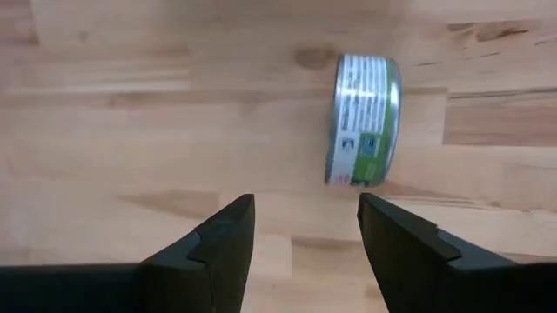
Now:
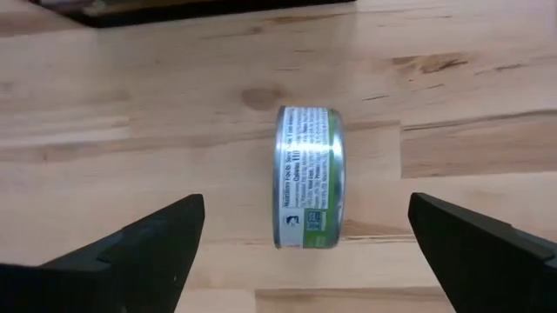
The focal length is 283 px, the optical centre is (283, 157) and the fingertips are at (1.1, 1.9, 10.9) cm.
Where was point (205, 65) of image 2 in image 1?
[263, 24]
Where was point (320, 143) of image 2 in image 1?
[379, 84]
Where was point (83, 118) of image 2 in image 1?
[147, 70]
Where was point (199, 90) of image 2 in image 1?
[255, 49]
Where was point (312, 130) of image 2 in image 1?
[372, 74]
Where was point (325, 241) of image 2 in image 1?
[375, 171]
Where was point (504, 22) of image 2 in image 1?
out of view
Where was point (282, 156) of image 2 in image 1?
[342, 95]
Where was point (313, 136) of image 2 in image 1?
[372, 79]
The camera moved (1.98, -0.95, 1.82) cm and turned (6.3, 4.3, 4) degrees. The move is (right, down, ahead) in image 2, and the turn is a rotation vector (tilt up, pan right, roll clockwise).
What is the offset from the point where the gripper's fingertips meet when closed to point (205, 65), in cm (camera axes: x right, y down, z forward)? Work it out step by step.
In image 1: (263, 24)
Lens distortion: small
Corrected for the turn = (263, 24) rotated by (-6.3, -4.3, -4) degrees = (235, 62)
Parallax in x = 235 − 205 = 30 px
Pixels from centre = 235 − 283 = -48 px
Depth = (focal length × move right − pixels from centre × move ahead) ÷ parallax = (283 × 1.98 − (-48) × 1.82) ÷ 30 = (560.34 − (-87.36)) ÷ 30 = 647.7 ÷ 30 = 21.6 cm
Right of the camera = (x − centre x) × depth ÷ focal length = (205 − 283) × 21.6 ÷ 283 = -6.0 cm
Down from the camera = (y − centre y) × depth ÷ focal length = (65 − 157) × 21.6 ÷ 283 = -7.0 cm
From the fingertips = (right, down, depth) − fingertips = (-6.0, -7.0, 21.6) − (1.1, 1.9, 10.9) = (-7.1, -8.9, 10.7) cm
Between the fingers? no
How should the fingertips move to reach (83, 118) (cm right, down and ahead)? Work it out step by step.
In image 1: (147, 70)
Lens distortion: small
Corrected for the turn = (147, 70) rotated by (-6.3, -4.3, -4) degrees = (119, 111)
Parallax in x = 119 − 83 = 36 px
Pixels from centre = 119 − 283 = -164 px
Depth = (focal length × move right − pixels from centre × move ahead) ÷ parallax = (283 × 1.98 − (-164) × 1.82) ÷ 36 = (560.34 − (-298.48)) ÷ 36 = 858.82 ÷ 36 = 23.9 cm
Right of the camera ≈ -17.2 cm
Down from the camera ≈ -3.3 cm
From the fingertips = (right, down, depth) − fingertips = (-17.2, -3.3, 23.9) − (1.1, 1.9, 10.9) = (-18.3, -5.2, 13.0) cm
Between the fingers? no
